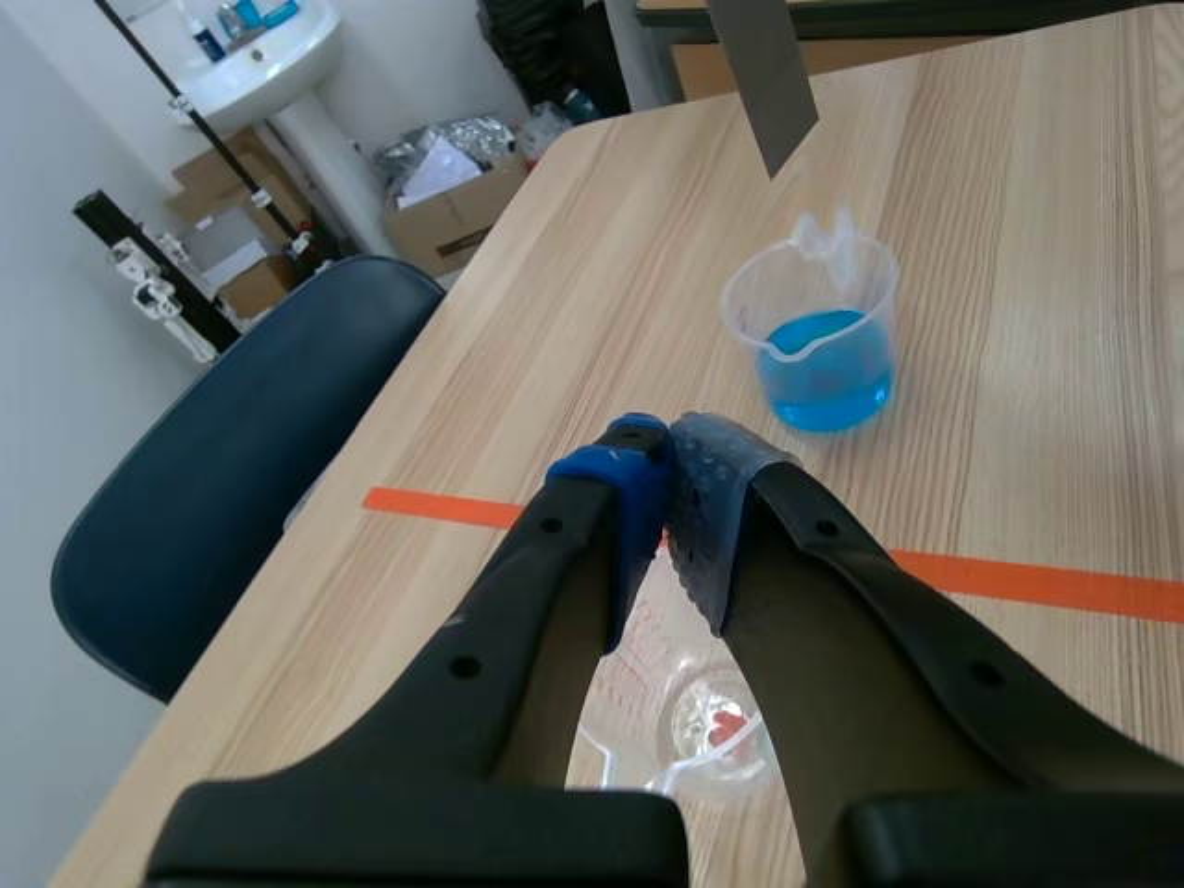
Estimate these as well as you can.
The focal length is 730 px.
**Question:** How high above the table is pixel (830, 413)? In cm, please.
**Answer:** 2.8

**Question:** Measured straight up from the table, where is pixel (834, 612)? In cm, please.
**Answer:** 26.5

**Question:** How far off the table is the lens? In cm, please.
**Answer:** 34.3

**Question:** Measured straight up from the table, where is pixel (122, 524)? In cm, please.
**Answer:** 5.7

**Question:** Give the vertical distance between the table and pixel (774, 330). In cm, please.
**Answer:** 3.6

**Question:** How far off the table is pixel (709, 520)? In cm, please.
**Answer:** 25.2

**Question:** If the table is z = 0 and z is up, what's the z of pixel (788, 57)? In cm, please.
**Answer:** 19.8

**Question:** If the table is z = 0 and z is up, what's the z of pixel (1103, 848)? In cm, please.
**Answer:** 29.0

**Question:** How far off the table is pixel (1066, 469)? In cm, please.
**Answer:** 0.0

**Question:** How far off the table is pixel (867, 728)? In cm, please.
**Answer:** 26.3

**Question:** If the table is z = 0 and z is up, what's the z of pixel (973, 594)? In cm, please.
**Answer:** 0.0

